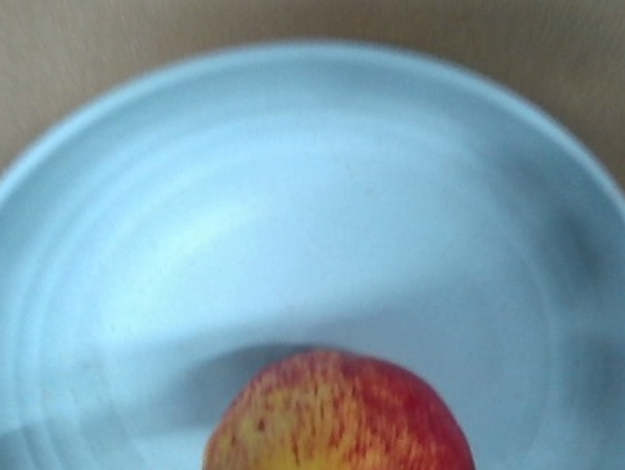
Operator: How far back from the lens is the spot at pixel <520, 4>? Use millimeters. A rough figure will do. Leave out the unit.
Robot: 166
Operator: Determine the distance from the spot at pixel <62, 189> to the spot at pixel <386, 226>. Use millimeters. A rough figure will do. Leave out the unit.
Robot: 80
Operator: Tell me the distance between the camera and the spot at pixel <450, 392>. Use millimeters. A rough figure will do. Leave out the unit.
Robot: 187
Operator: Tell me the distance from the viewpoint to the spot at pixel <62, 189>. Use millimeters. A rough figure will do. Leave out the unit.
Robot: 163
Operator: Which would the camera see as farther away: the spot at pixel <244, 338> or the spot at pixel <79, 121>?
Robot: spot at pixel <244, 338>
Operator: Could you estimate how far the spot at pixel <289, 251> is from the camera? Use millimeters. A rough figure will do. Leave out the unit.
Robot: 176
